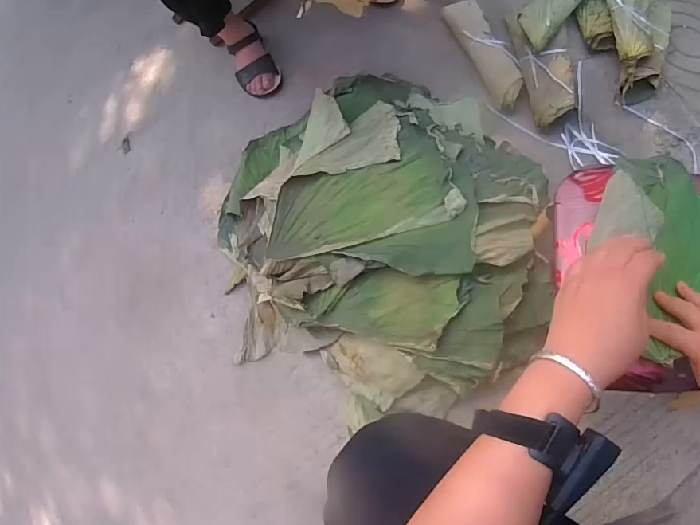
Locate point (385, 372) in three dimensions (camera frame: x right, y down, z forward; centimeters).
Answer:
(5.6, 17.6, 77.1)

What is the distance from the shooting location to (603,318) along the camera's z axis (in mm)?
324

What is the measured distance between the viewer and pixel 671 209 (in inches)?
18.38

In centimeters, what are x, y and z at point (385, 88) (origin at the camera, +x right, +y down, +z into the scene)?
(5.1, -33.4, 90.3)

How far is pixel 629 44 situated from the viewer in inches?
29.63

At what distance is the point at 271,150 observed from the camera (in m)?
0.96

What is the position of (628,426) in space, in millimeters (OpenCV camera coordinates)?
(465, 275, 697)

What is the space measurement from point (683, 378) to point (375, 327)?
1.462ft

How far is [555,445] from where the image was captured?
11.52 inches

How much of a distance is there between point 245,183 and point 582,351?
2.460ft

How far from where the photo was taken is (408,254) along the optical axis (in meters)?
0.72

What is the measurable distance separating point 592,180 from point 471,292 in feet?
0.85

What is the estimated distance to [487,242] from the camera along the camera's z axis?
0.71m

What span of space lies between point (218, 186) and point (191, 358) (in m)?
0.36

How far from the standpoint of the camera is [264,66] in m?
1.09

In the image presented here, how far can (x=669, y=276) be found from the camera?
1.510ft
